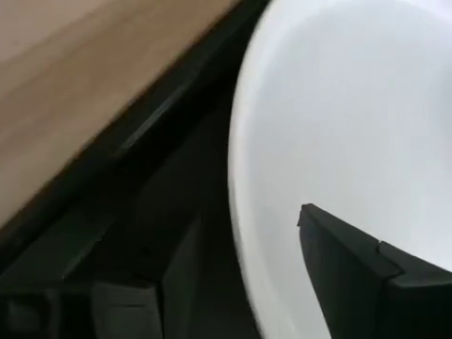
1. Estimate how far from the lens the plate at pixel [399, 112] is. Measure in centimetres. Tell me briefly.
16.9cm from the camera.
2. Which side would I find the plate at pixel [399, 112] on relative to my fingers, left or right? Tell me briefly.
Right, no doubt.
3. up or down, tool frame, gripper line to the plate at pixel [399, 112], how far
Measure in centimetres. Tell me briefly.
That's 2.6cm up, gripper frame.
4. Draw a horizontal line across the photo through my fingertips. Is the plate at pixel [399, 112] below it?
No.
